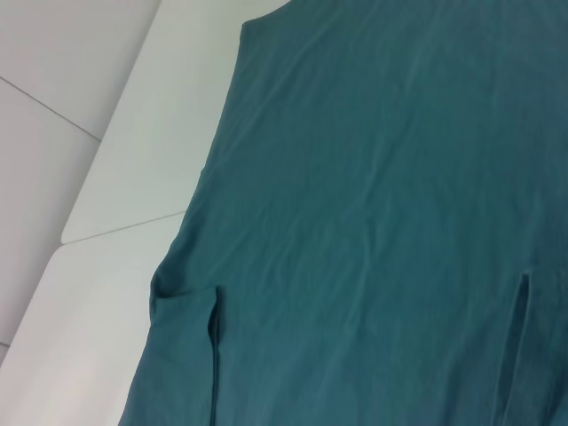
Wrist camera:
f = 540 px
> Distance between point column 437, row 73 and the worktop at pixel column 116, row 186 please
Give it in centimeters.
54.4 centimeters
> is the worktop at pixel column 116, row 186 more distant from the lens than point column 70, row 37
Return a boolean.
false
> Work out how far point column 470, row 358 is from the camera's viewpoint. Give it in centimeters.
32.0 centimeters
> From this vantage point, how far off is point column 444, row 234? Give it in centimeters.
37.4 centimeters
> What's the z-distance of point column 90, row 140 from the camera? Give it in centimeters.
99.6 centimeters
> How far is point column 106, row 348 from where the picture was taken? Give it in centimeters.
61.3 centimeters
